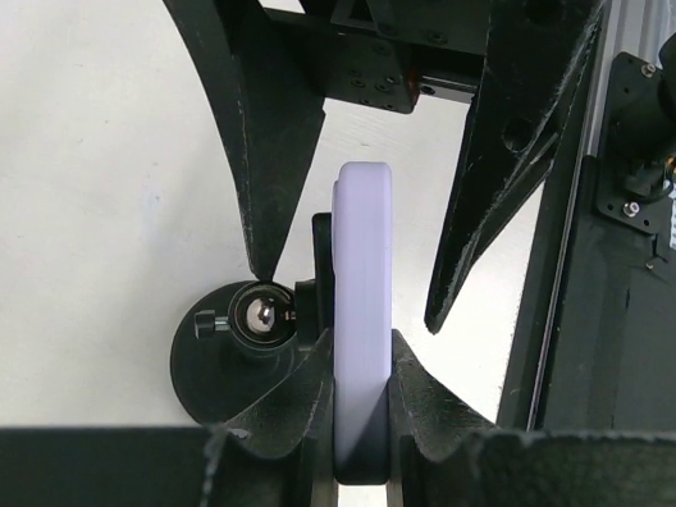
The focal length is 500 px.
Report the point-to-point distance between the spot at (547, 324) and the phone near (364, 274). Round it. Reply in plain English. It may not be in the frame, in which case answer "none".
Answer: Somewhere around 35 centimetres.
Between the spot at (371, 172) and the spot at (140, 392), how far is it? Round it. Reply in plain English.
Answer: Estimated: 28 centimetres.
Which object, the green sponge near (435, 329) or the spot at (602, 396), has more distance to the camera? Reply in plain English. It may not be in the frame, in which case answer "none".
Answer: none
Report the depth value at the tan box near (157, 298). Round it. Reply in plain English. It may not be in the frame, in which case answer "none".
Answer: none
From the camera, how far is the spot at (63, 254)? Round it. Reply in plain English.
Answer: The depth is 35 centimetres.
